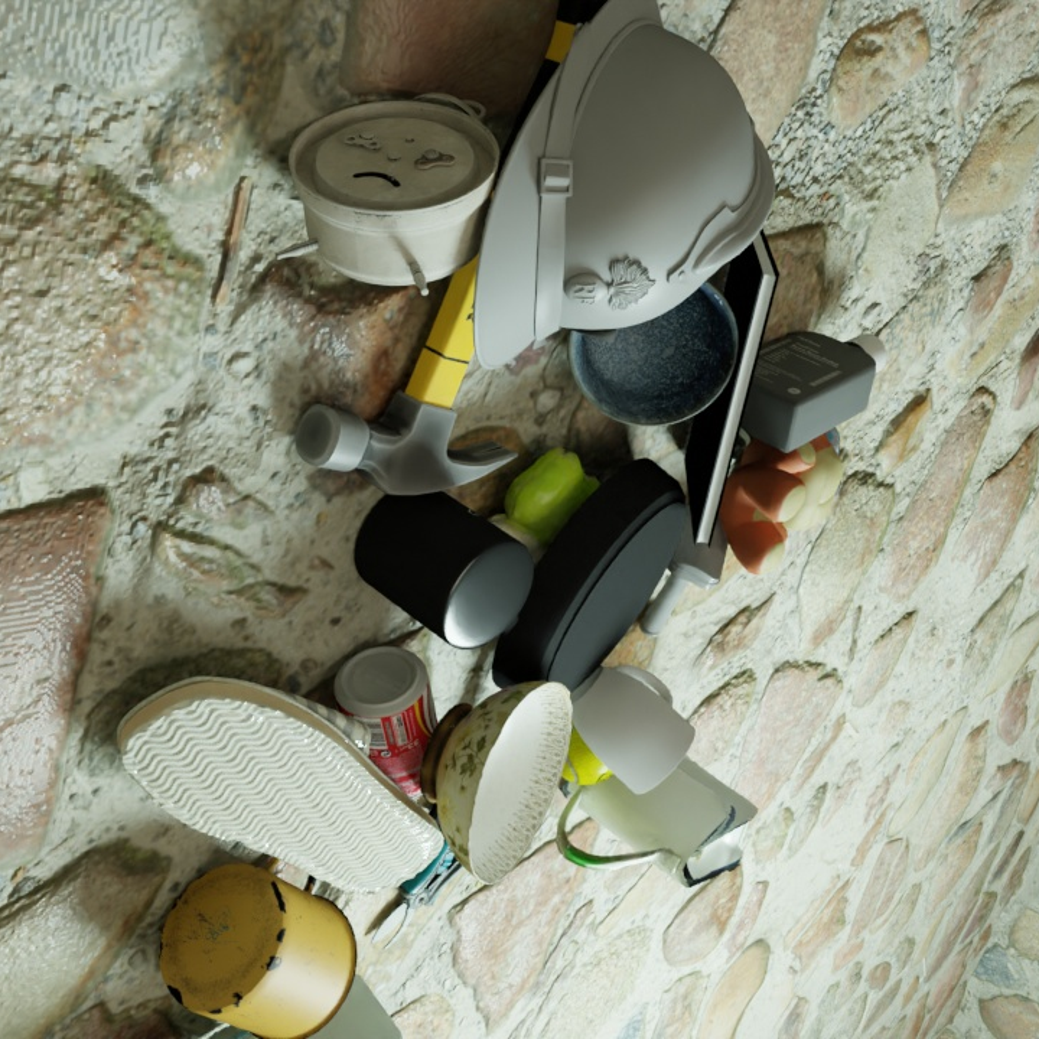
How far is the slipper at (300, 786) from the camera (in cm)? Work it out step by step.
Edge pixels: (126, 714), (444, 843)
Real span parallel to the image plane: about 21.8 cm
Span in the image = sqrt((444 - 126)^2 + (843 - 714)^2) = 343 px
Focal length: about 1320 px
Distance from the camera = focal length * real span / span in the image = 1320 * 21.8 / 343 = 83.9 cm
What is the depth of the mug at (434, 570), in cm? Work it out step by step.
Edge pixels: (366, 514), (518, 616)
Real span parallel to the image plane: about 11.9 cm
Span in the image = sqrt((518 - 366)^2 + (616 - 514)^2) = 183 px
Distance from the camera = focal length * real span / span in the image = 1320 * 11.9 / 183 = 85.8 cm
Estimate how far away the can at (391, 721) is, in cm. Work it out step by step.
Edge pixels: (340, 667), (419, 795)
Real span parallel to the image plane: about 10.3 cm
Span in the image = sqrt((419 - 340)^2 + (795 - 667)^2) = 150 px
Distance from the camera = focal length * real span / span in the image = 1320 * 10.3 / 150 = 90.6 cm
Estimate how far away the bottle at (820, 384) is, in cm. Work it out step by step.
Edge pixels: (748, 389), (872, 389)
Real span parallel to the image plane: about 10.2 cm
Span in the image = 872 - 748 = 124 px
Distance from the camera = focal length * real span / span in the image = 1320 * 10.2 / 124 = 108.6 cm
